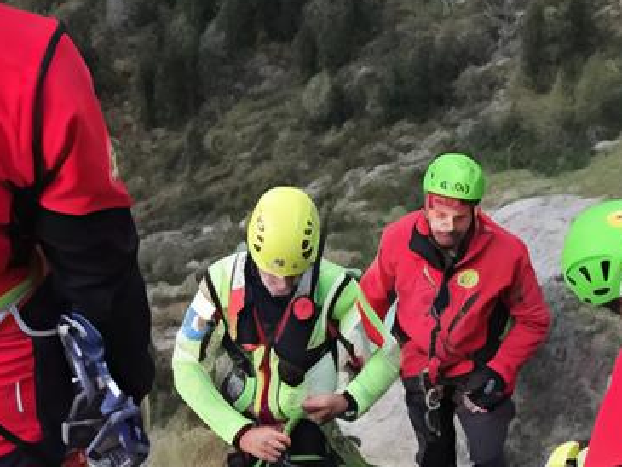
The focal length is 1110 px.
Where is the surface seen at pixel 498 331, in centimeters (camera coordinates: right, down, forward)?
(105, 55, 618)

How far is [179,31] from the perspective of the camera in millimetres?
32850

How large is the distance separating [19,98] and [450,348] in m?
4.15

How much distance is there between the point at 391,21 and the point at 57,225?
2923cm

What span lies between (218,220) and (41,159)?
23531 mm

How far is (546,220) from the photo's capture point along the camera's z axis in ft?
26.8

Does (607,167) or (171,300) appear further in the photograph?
(171,300)

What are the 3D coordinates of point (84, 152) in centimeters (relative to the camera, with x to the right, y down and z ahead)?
(-46, -17, 228)

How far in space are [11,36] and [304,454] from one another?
3.62m

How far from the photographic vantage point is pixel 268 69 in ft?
108

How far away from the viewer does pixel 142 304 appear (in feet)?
8.68

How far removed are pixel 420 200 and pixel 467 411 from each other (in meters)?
14.5

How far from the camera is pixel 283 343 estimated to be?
17.4 feet

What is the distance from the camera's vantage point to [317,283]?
17.8 ft

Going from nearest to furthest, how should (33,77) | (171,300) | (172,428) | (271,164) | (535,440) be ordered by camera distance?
(33,77) < (535,440) < (172,428) < (171,300) < (271,164)

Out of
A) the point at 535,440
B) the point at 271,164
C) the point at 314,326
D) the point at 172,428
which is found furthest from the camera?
the point at 271,164

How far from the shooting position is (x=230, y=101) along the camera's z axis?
3262 centimetres

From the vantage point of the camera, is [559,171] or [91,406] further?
[559,171]

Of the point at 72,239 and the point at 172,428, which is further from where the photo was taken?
the point at 172,428

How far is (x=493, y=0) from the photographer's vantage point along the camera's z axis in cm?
2842

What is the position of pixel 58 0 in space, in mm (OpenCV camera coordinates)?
(-8009, -7413, 35336)

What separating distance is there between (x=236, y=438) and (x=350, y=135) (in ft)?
72.8

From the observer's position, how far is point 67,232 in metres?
2.38
